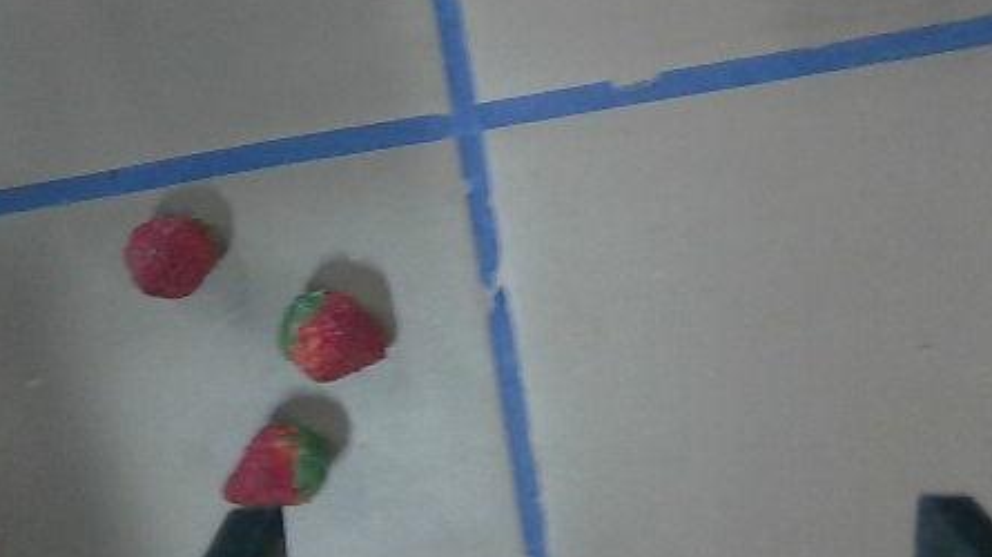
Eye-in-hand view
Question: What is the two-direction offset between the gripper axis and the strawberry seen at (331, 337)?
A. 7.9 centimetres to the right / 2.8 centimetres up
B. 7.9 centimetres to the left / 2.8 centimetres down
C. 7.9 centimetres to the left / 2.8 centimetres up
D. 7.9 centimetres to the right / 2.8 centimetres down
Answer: B. 7.9 centimetres to the left / 2.8 centimetres down

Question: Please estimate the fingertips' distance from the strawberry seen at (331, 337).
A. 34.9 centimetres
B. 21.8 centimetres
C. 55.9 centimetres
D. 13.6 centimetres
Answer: B. 21.8 centimetres

